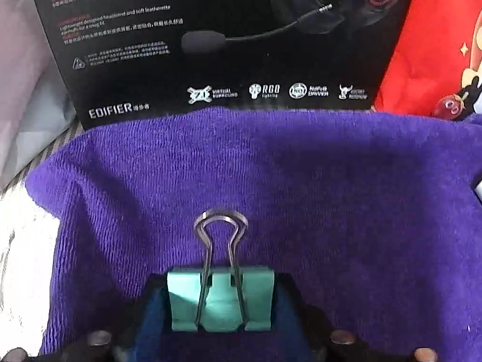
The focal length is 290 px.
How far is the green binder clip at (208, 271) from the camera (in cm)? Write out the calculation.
Real size ~ 3.9 cm
Opposite edges: (170, 271), (272, 271)
Size in pixels = 272 - 170 = 102 px
Depth = focal length * real size / size in pixels = 290 * 3.9 / 102 = 11.1 cm
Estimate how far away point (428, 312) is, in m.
0.11
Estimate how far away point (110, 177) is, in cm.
12.5
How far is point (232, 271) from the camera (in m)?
0.11
